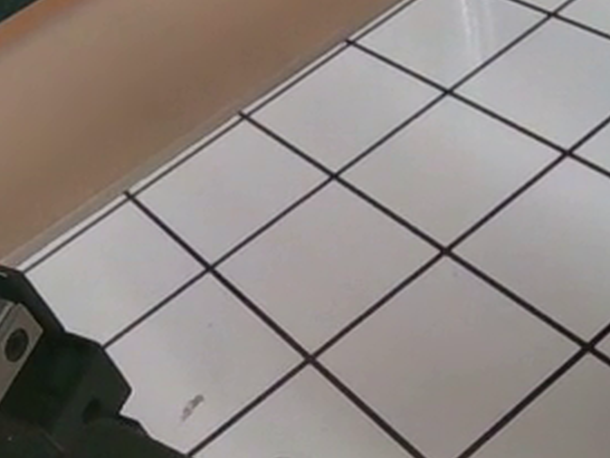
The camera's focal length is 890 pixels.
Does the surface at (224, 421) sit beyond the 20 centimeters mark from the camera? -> Yes
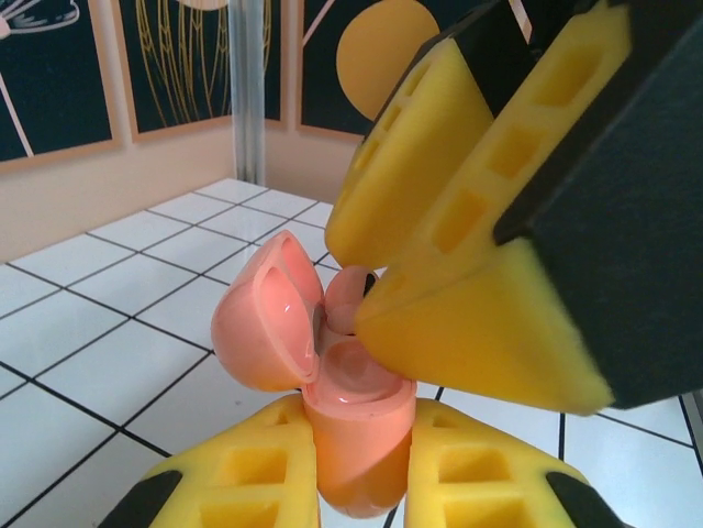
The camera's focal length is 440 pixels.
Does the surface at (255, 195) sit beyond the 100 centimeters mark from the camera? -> No
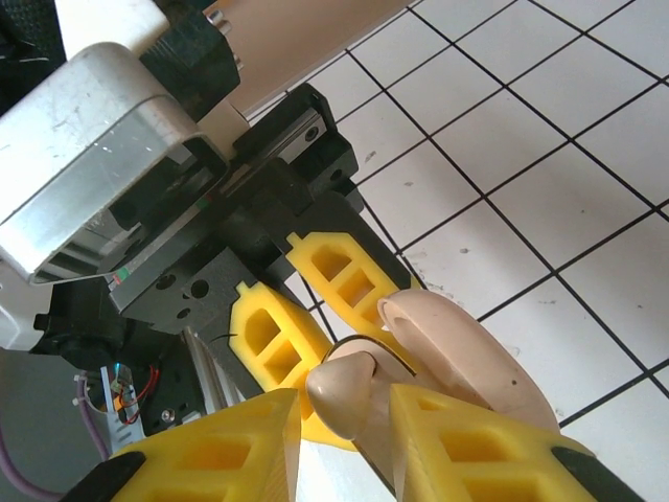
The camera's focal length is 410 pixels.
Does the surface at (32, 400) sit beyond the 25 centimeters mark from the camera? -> Yes
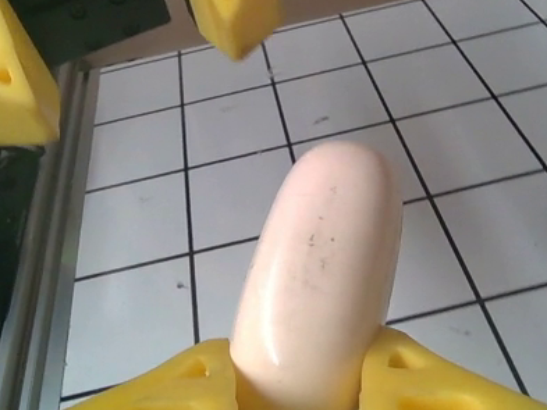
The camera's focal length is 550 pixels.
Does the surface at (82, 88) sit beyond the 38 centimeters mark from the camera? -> Yes
